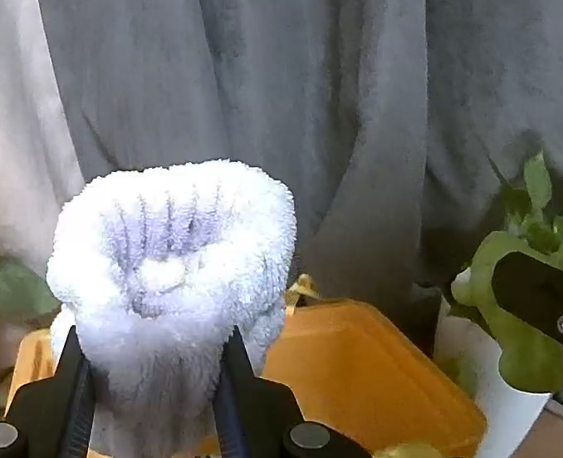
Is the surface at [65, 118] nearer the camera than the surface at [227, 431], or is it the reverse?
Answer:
the surface at [227, 431]
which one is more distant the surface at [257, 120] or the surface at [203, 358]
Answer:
the surface at [257, 120]
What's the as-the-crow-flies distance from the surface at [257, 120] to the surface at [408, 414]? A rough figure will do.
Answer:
26 centimeters
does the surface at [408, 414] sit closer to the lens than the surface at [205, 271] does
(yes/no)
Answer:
no
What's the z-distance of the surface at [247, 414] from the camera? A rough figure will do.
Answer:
9 centimeters
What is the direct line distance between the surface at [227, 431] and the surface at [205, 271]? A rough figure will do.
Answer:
4 centimeters
